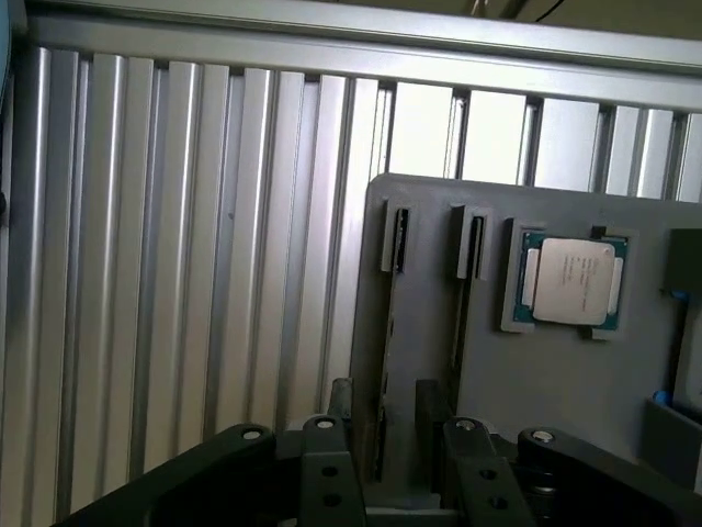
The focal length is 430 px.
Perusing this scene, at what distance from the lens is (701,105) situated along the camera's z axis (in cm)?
23.1

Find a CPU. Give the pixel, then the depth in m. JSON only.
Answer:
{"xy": [573, 280], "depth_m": 0.214}

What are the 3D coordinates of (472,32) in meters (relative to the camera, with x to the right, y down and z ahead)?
(0.065, -0.125, 0.227)

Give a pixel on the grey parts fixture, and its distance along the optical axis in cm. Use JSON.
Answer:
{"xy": [527, 406], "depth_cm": 23.2}

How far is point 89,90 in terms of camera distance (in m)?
0.23

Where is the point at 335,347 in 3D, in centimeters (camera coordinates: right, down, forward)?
(-0.8, 4.3, 23.7)

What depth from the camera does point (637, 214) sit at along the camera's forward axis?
0.23 m

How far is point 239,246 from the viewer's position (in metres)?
0.23

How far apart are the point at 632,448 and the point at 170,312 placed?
26.4cm

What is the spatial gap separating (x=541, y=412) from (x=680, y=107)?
181mm

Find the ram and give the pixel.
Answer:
(387, 328)

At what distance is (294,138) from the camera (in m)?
0.23

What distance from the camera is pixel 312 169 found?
0.23 m

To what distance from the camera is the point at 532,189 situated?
0.736 ft

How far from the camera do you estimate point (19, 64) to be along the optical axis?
22.6 cm

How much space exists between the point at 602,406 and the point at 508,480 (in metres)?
0.19

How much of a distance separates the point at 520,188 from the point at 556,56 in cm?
7.7
